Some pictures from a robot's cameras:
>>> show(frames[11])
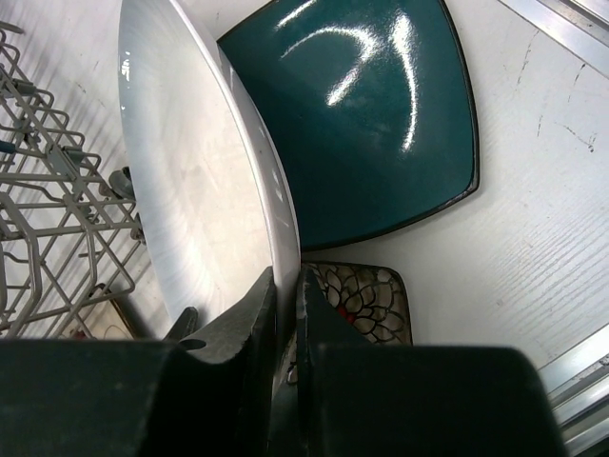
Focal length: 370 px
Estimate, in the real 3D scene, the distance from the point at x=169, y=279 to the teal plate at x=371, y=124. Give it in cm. 17.9 cm
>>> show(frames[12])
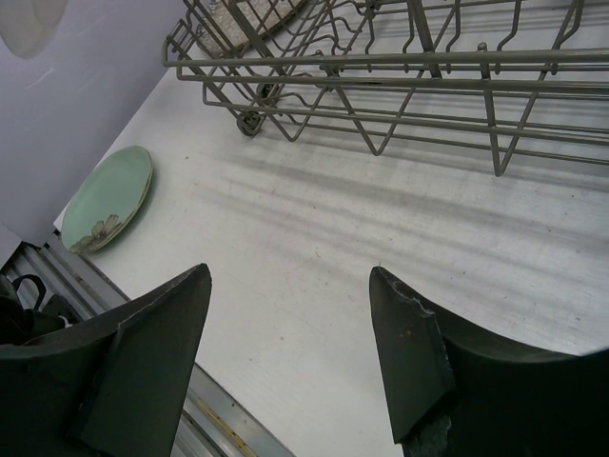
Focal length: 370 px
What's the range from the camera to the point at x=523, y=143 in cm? 32.1 cm
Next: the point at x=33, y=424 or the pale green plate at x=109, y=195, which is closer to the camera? The point at x=33, y=424
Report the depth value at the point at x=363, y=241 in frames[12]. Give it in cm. 35.5 cm
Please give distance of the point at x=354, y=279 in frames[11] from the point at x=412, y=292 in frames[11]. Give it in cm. 4.3 cm
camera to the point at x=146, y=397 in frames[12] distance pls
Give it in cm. 9.1 cm
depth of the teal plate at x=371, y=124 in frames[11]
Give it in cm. 25.2 cm
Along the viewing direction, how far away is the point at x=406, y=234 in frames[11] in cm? 26.3 cm
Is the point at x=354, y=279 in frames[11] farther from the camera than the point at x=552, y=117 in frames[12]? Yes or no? No
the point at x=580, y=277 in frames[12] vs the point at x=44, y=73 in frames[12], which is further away The point at x=44, y=73 in frames[12]
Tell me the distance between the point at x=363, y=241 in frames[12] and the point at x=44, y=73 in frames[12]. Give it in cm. 64.7 cm
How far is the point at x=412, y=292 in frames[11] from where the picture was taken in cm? 26.5 cm
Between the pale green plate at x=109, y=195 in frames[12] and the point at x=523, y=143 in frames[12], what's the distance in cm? 58.9 cm
